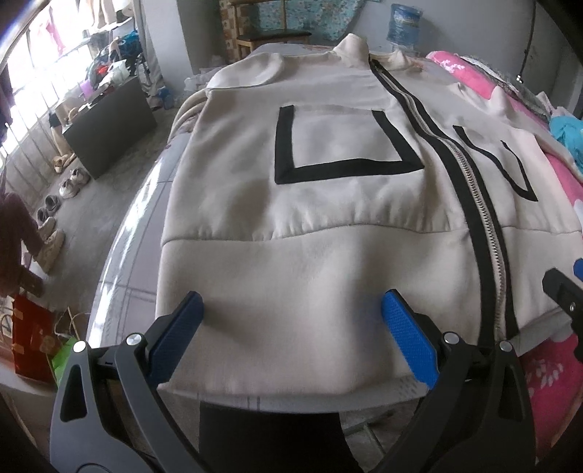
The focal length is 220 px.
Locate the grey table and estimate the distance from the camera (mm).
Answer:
(128,262), 132 mm

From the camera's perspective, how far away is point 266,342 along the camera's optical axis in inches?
3.99

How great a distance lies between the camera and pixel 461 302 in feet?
0.341

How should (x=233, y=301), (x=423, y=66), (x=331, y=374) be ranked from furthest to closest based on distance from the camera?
(x=423, y=66) → (x=233, y=301) → (x=331, y=374)

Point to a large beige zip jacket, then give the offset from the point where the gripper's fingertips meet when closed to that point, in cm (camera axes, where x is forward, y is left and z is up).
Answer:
(328, 204), offset (0.4, -2.2, 5.1)

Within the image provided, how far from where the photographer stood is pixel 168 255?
121 mm

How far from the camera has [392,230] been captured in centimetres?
12.3

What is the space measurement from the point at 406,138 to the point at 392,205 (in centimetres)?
10.5

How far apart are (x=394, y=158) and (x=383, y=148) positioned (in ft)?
0.050

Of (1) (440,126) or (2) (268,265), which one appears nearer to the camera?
(2) (268,265)

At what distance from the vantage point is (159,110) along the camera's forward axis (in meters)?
1.293

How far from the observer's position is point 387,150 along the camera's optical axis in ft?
0.553

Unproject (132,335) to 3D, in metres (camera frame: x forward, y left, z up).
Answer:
(0.063, 0.062, -0.040)

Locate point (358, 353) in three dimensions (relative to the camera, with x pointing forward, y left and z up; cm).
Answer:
(9.2, -3.1, -5.8)

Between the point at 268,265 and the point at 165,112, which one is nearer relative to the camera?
the point at 268,265

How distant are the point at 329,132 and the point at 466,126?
256 mm

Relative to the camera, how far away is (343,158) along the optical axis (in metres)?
0.164

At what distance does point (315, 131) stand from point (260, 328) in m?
0.171

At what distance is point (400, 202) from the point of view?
0.127 metres

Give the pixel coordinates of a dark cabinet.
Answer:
(109, 124)
